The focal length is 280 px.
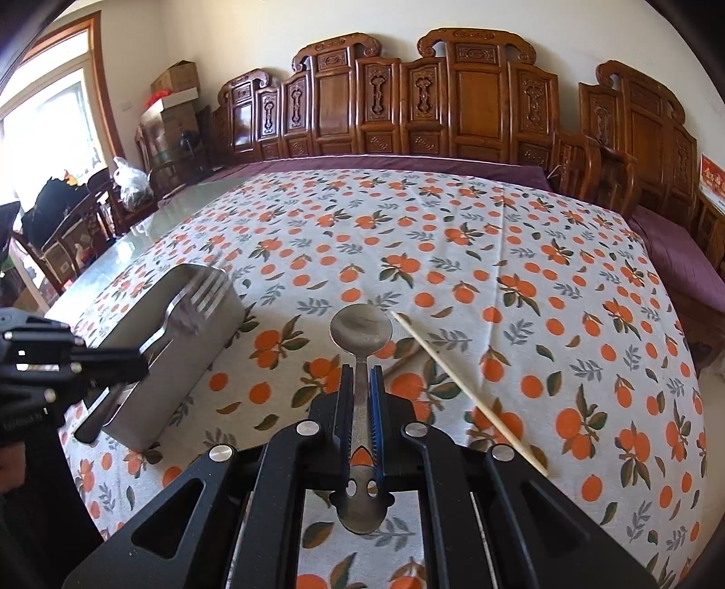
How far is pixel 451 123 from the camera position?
3.154ft

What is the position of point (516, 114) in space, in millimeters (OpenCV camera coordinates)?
(635, -779, 807)

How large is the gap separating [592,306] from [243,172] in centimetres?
161.2

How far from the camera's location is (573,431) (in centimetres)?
15.2

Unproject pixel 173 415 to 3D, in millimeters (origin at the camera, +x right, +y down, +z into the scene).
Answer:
(-177, 103, 205)

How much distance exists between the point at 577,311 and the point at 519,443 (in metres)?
0.168

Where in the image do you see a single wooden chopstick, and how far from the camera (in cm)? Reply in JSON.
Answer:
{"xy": [467, 390], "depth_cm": 19.4}

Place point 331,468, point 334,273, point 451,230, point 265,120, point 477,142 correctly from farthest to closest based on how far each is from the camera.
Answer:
point 265,120
point 477,142
point 451,230
point 334,273
point 331,468

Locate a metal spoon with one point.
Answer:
[361, 333]

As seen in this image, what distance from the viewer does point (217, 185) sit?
0.783 metres

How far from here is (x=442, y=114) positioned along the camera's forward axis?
956 millimetres

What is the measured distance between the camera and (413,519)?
0.135 meters

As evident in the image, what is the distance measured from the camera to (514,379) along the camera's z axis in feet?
0.644

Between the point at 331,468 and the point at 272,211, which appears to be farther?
the point at 272,211

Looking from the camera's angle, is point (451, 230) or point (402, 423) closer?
point (402, 423)

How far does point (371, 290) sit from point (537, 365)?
18.2cm

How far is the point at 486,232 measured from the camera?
0.356 m

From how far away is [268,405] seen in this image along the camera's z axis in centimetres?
21.0

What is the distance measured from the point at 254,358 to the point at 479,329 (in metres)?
0.211
